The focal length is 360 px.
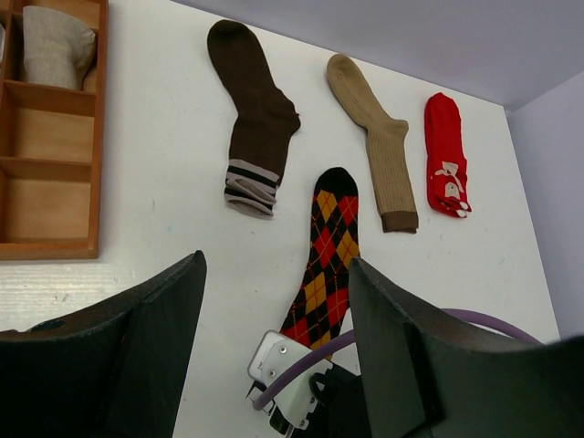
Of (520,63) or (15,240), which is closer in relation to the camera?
(15,240)

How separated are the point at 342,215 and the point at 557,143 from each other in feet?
1.80

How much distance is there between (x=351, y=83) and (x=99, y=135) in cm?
40.6

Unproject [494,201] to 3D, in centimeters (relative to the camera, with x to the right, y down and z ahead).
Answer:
(40.1, -4.0, 69.9)

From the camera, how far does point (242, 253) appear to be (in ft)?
1.50

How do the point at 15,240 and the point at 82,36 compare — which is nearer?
the point at 15,240

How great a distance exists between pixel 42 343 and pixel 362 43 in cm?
66.8

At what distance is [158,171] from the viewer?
1.445 ft

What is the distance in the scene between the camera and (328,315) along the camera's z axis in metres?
0.48

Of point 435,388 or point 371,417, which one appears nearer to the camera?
point 435,388

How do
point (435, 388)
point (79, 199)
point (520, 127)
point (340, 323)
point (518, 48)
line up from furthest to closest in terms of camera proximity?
point (520, 127) → point (518, 48) → point (340, 323) → point (79, 199) → point (435, 388)

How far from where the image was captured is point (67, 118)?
41.0cm

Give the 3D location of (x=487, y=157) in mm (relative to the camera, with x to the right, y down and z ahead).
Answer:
(406, -132, 730)

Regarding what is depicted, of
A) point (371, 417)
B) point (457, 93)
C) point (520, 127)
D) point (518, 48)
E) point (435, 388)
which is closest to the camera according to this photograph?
point (435, 388)

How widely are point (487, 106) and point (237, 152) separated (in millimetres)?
610

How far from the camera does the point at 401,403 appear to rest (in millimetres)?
79

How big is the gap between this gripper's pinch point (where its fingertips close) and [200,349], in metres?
0.30

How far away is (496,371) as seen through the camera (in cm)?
4.6

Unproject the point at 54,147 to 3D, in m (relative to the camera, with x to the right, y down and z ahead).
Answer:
(-0.265, -0.083, 0.396)

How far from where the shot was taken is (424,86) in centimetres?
70.7

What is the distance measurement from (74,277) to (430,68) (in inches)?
26.90

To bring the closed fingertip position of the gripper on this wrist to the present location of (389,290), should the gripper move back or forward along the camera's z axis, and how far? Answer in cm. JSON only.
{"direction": "back", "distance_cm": 4.5}

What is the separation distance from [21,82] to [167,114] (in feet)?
0.51

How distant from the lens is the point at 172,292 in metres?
0.11

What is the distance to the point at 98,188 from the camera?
0.38 metres

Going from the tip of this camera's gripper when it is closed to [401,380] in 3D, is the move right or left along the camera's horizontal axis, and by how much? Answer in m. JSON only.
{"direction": "right", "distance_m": 0.031}

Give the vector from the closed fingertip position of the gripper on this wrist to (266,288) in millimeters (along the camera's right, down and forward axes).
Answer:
(-24, 68, 307)
